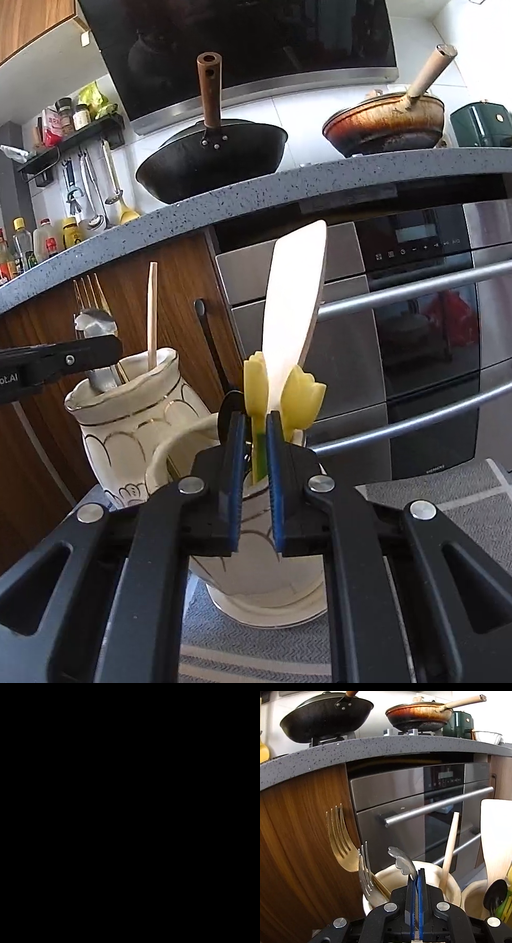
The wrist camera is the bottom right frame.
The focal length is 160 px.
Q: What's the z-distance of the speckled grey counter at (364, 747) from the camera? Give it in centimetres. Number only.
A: 30.0
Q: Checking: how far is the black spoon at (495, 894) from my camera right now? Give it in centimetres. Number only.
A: 12.3
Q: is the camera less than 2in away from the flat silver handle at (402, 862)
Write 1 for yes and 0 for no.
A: 0
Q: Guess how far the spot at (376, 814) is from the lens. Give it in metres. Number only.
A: 0.393
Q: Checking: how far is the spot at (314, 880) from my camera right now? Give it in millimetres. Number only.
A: 354
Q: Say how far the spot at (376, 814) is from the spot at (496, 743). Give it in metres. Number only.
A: 0.900
